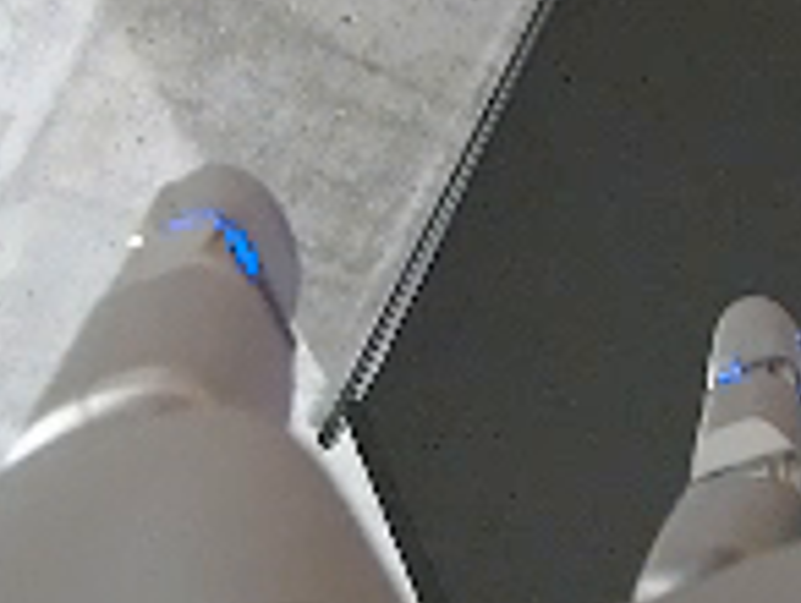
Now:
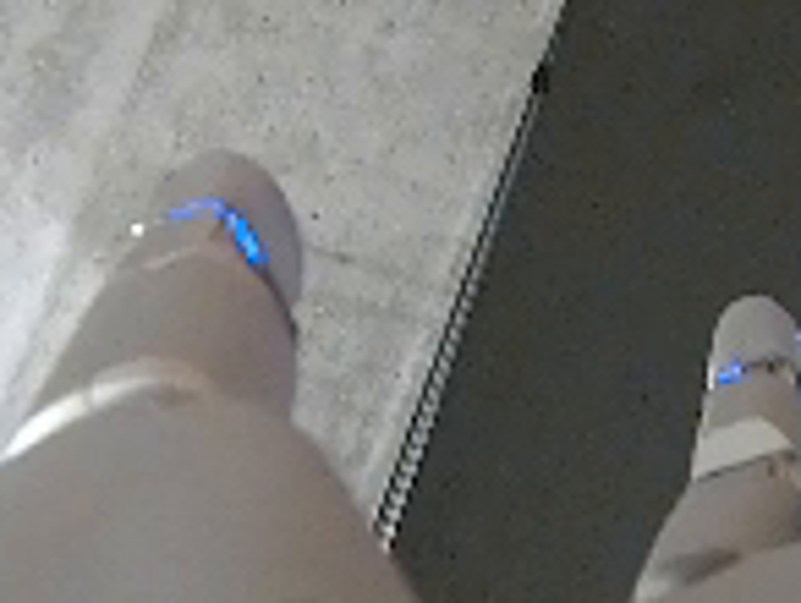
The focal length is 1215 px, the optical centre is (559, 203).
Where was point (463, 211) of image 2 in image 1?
[495, 36]
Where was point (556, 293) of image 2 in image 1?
[575, 132]
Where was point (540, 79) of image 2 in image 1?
out of view
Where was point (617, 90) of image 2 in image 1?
out of view
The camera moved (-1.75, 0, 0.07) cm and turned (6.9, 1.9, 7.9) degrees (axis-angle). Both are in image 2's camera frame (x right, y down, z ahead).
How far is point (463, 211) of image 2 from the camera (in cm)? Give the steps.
In image 1: (495, 36)
Lens distortion: small, but non-square pixels can throw off triangulation
Estimated depth ≈ 114.7 cm
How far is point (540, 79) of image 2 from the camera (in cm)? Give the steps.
In image 1: out of view, so can't triangulate
Estimated depth ≈ 111.8 cm
